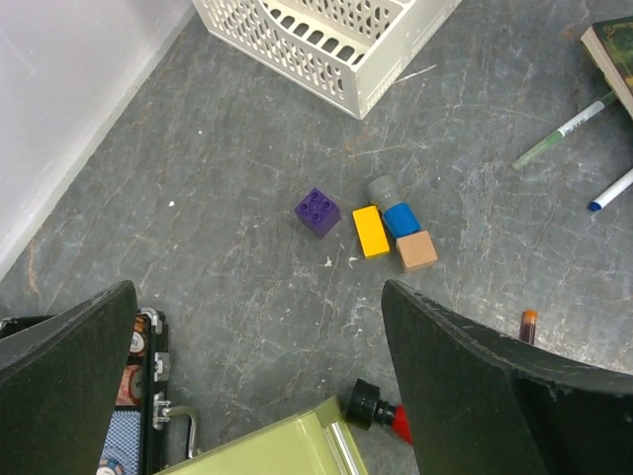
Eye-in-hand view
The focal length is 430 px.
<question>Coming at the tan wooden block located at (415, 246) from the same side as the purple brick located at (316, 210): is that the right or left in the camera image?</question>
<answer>left</answer>
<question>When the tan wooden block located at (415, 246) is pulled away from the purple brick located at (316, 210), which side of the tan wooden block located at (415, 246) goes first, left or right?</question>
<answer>right</answer>
